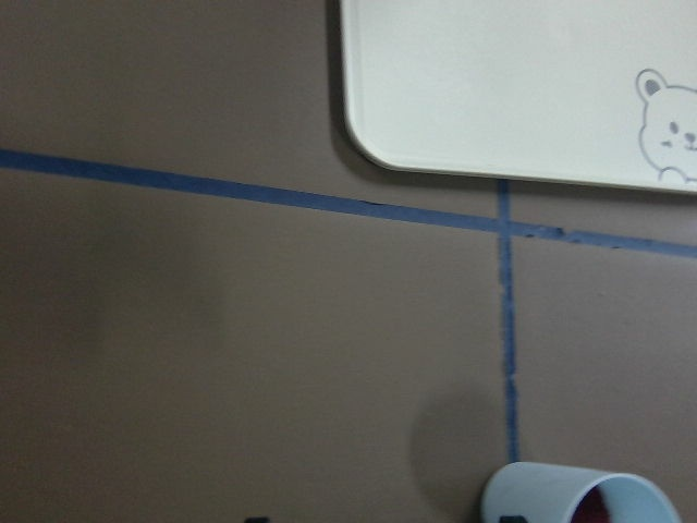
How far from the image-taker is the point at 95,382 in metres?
0.265

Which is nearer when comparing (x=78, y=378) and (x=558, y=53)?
(x=78, y=378)

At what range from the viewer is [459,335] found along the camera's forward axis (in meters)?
0.331

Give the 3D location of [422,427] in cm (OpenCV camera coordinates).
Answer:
(4.5, 10.1, 31.3)

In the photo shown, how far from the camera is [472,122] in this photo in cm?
35.7

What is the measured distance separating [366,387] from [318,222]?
0.344 feet

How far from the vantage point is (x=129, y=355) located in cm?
27.2

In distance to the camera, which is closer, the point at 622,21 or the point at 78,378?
the point at 78,378

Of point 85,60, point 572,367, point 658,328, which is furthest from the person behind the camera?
point 658,328

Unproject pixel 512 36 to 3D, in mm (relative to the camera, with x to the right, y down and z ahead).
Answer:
(123, -172, 382)

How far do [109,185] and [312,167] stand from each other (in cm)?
11.7

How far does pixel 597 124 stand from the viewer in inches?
15.47

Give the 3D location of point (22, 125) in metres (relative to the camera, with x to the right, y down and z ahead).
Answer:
(-0.177, -0.075, 0.273)

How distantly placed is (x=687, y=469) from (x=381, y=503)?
239 mm

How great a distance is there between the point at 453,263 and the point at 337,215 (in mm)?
85

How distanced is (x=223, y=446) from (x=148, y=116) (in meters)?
0.193

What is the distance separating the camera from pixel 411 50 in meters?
0.352

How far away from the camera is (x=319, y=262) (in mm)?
311

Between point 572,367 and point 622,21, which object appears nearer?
point 572,367

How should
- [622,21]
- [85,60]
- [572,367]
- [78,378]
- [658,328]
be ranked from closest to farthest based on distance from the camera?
[78,378] → [85,60] → [572,367] → [658,328] → [622,21]

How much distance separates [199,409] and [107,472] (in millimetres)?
54

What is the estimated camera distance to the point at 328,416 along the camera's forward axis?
0.298m

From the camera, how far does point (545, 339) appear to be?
350mm
